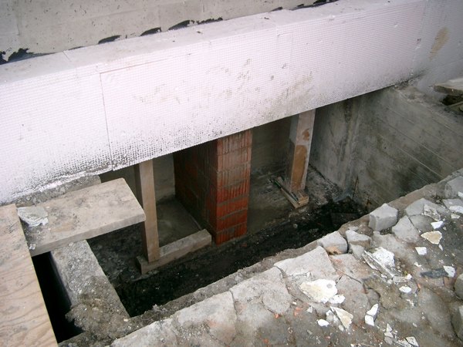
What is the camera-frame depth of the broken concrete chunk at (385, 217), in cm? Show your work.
Opposite edges: (369, 216), (397, 216)
Physical size parallel to the image plane ~ 14.7 cm
Size in the image = 397 - 369 = 28 px
Focal length ~ 490 px
Depth = focal length * physical size / size in the image = 490 * 14.7 / 28 = 257.2 cm
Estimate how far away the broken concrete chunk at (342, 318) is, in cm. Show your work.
Opposite edges: (333, 306), (348, 328)
Physical size parallel to the image plane ~ 11.0 cm
Size in the image = sqrt((348 - 333)**2 + (328 - 306)**2) = 27 px
Depth = focal length * physical size / size in the image = 490 * 11.0 / 27 = 199.6 cm
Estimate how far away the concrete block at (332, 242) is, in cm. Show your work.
Opposite edges: (317, 242), (347, 242)
Physical size parallel to the image plane ~ 14.0 cm
Size in the image = 347 - 317 = 30 px
Depth = focal length * physical size / size in the image = 490 * 14.0 / 30 = 228.7 cm
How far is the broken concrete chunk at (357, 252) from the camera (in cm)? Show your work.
Opposite edges: (349, 250), (364, 250)
Physical size parallel to the image plane ~ 7.0 cm
Size in the image = 364 - 349 = 15 px
Depth = focal length * physical size / size in the image = 490 * 7.0 / 15 = 228.7 cm
